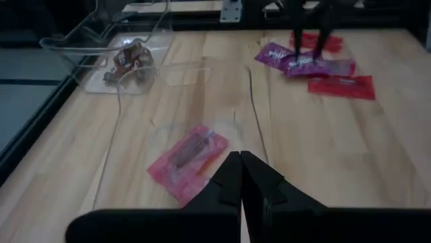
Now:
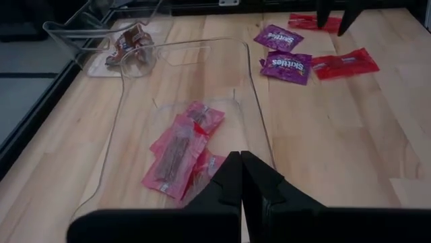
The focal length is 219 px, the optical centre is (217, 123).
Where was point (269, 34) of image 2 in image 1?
[270, 53]
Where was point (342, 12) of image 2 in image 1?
[344, 31]
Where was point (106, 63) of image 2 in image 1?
[104, 79]
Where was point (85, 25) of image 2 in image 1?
[84, 39]
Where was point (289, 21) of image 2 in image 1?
[290, 39]
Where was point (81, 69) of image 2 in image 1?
[78, 84]
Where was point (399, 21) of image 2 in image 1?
[399, 41]
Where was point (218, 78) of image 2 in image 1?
[218, 97]
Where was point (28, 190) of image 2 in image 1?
[16, 215]
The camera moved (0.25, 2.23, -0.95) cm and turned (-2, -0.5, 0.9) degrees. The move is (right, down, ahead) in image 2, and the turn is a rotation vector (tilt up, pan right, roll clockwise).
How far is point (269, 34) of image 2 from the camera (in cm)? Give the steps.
Match in image 1: (270, 53)
Lens distortion: small
With the camera's turn undone = (270, 53) rotated by (2, 0.5, -0.9) degrees = (271, 43)
Parallax in y = 43 - 34 = 9 px, too small to triangulate
Depth by eye: about 47.6 cm
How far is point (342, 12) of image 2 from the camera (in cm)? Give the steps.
Match in image 1: (344, 31)
Lens distortion: small
With the camera's turn undone = (344, 31) rotated by (2, 0.5, -0.9) degrees = (347, 19)
Parallax in y = 19 - 12 = 7 px, too small to triangulate
Depth by eye: about 51.7 cm
